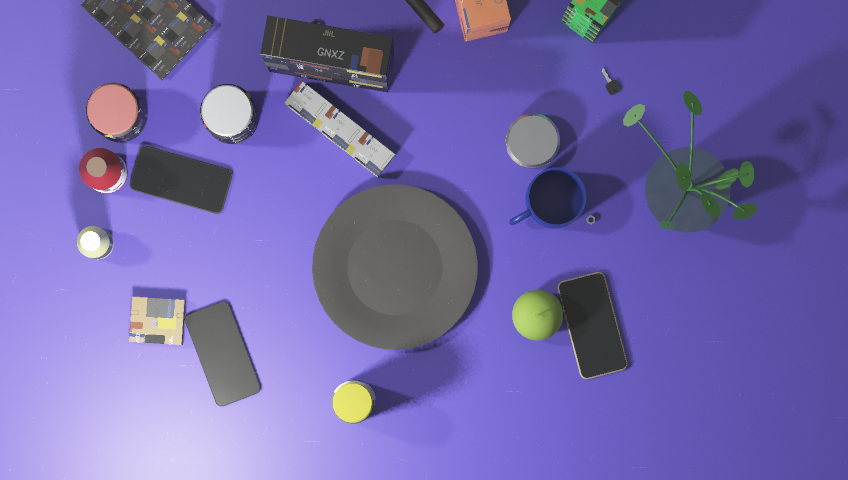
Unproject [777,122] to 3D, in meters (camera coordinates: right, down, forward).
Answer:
(0.557, -0.185, 4.870)

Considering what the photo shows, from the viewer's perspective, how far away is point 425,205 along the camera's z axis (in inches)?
190.83

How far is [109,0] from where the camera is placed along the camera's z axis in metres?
4.85

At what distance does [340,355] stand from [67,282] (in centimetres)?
44.4

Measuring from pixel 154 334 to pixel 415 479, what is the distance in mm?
467

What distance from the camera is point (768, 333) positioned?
15.939 ft

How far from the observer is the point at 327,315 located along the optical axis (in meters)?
4.86

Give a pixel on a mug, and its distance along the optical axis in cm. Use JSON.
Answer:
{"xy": [553, 198], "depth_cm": 486.0}

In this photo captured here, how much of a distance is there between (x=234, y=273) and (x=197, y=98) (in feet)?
0.92

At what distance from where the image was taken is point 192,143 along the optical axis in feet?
15.96

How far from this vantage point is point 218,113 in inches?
185.66

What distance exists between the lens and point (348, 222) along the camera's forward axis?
190.89 inches

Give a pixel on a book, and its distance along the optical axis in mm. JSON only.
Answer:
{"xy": [152, 29], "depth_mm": 4850}

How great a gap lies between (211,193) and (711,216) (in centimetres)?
78.3

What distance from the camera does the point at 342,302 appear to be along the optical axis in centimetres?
484.5

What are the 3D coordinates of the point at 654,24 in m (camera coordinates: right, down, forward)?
(0.363, -0.340, 4.874)
